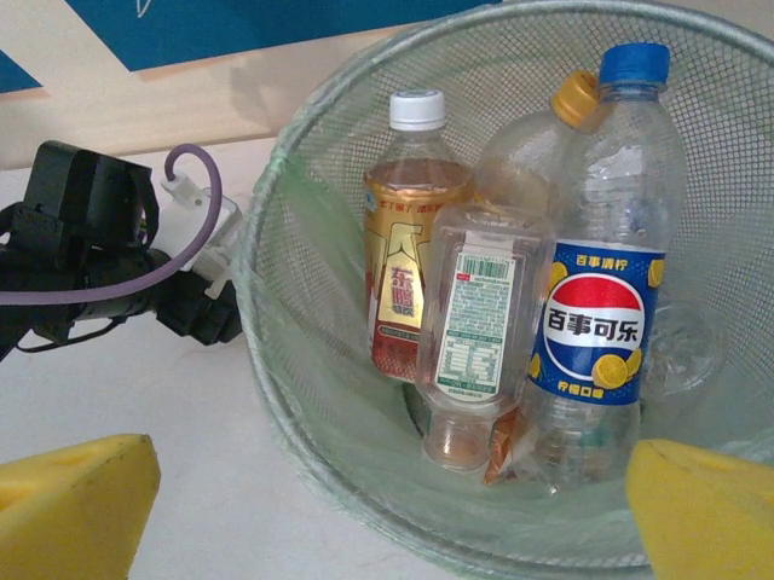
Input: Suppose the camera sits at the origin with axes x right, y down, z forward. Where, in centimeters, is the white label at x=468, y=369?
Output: (4.1, 3.9, 23.4)
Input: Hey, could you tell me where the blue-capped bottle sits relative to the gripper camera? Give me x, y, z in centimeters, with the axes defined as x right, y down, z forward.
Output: (11.4, -4.0, 23.1)
